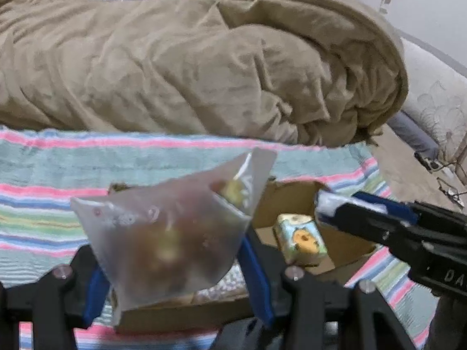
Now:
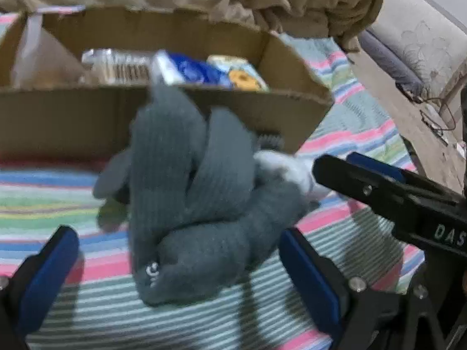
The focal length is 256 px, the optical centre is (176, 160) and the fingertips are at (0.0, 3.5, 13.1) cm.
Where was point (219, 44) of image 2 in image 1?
[281, 200]
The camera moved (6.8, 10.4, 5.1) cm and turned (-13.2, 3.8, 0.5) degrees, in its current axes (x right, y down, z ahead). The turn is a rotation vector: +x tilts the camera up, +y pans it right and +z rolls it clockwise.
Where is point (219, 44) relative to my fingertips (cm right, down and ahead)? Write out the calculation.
In image 1: (281, 200)
Lens distortion: too large to triangulate
Depth ≈ 24.4 cm
Right of the camera ≈ 4.5 cm
Down from the camera ≈ -12.0 cm
Offset = (right, down, depth) - fingertips = (4.5, -12.0, 24.4) - (0.0, 3.5, 13.1) = (4.5, -15.5, 11.3) cm
Between the fingers? no
